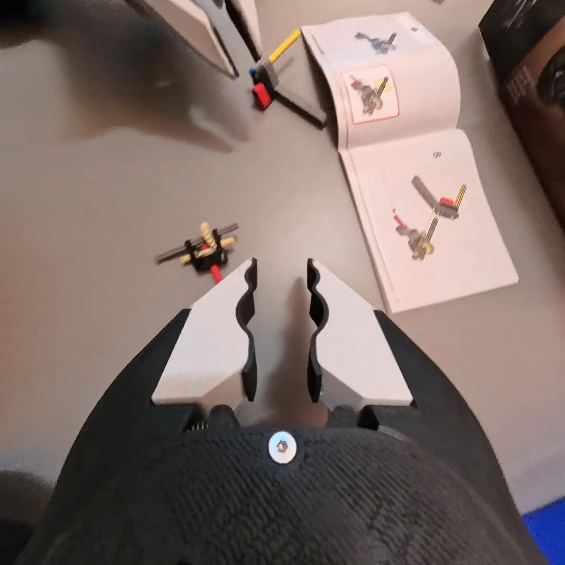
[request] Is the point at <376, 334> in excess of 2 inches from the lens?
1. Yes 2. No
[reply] 1
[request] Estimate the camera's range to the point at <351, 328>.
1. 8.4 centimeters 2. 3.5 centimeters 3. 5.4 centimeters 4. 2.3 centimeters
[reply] 1
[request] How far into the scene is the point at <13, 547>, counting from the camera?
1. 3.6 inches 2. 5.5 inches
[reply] 2
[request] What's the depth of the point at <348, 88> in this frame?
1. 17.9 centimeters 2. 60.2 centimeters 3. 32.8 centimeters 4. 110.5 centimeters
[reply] 1
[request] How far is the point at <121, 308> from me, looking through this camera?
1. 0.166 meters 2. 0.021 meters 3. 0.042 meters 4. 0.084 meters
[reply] 1
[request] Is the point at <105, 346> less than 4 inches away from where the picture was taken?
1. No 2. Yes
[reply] 1
